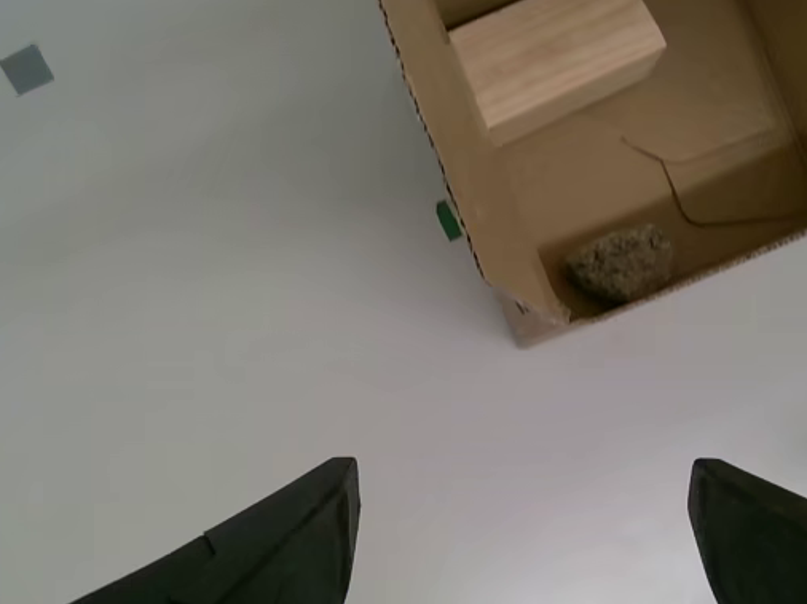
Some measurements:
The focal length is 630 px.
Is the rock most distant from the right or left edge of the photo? left
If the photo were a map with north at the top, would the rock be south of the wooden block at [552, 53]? yes
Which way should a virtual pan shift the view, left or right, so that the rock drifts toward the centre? right
